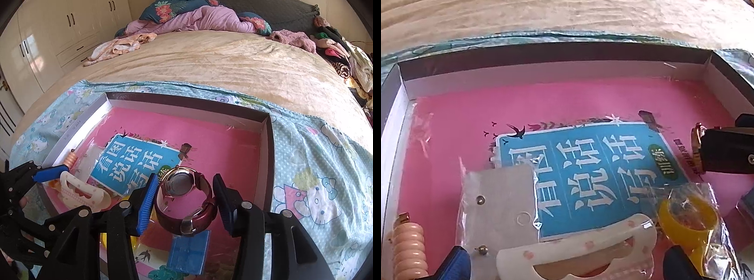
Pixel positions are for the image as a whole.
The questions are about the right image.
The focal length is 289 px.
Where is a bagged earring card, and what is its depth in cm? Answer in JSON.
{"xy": [500, 216], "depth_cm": 14.4}
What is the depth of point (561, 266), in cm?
11.1
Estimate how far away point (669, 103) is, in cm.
23.7
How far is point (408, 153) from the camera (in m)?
0.182
